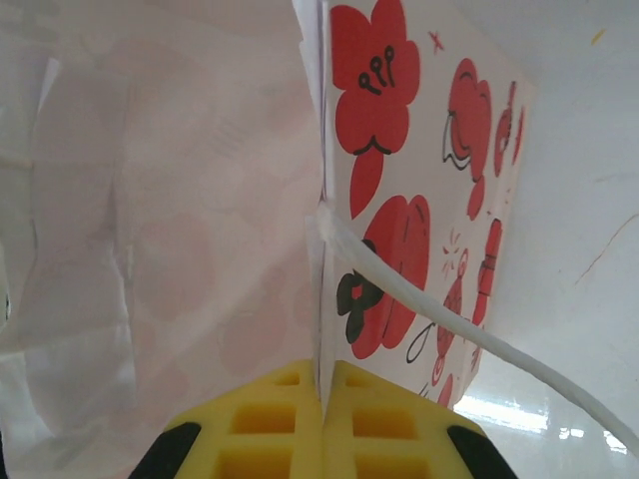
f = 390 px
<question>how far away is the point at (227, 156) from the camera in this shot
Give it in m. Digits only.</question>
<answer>0.310</answer>
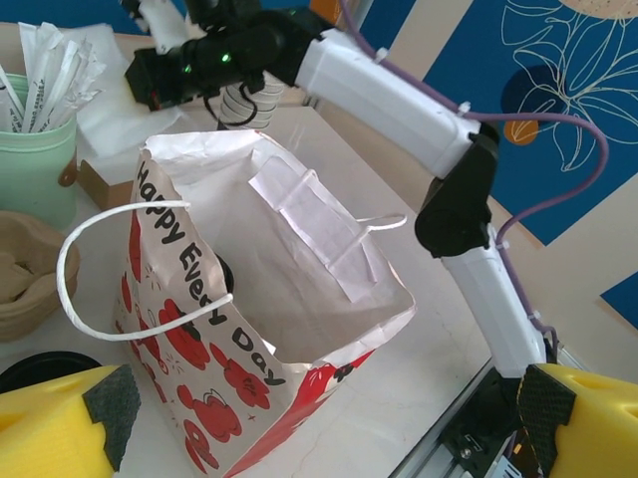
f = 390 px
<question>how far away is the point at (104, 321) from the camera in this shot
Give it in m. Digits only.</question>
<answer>0.442</answer>
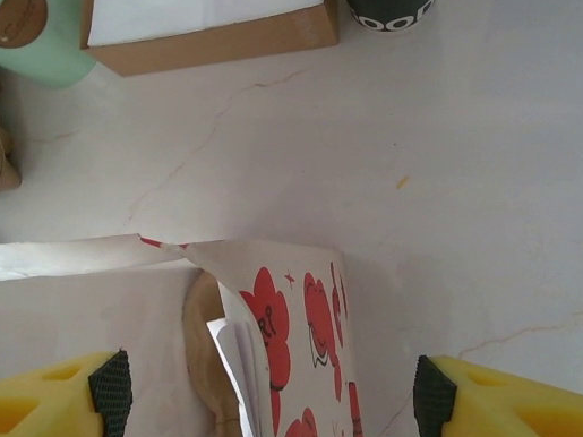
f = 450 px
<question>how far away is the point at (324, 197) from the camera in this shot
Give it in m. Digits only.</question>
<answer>0.347</answer>
